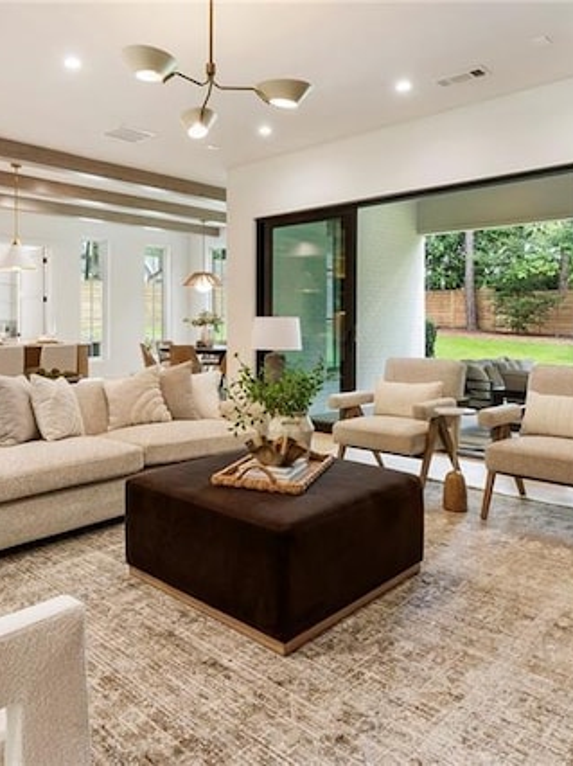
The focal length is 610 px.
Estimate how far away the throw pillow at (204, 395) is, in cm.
467.2
